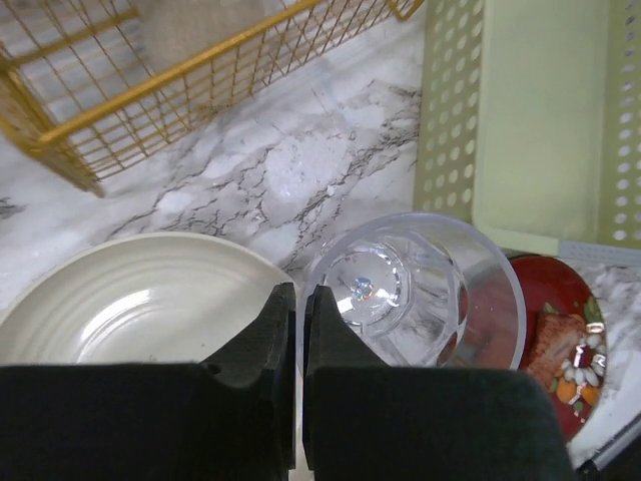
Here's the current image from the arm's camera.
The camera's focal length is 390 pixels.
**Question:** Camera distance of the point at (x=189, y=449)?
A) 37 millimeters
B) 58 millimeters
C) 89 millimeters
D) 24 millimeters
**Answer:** A

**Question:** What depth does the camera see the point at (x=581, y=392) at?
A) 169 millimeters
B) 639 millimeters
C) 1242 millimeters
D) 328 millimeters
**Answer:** D

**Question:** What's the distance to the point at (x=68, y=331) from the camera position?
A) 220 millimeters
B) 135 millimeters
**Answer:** A

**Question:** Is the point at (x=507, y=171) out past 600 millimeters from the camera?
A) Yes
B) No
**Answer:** B

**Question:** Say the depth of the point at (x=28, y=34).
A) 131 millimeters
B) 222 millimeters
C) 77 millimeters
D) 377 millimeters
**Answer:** B

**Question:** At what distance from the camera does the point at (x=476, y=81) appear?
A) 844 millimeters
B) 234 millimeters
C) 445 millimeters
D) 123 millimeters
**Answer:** B

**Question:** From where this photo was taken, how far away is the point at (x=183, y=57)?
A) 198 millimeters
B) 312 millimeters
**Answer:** A

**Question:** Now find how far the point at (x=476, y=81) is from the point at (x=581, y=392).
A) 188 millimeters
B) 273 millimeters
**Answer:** B

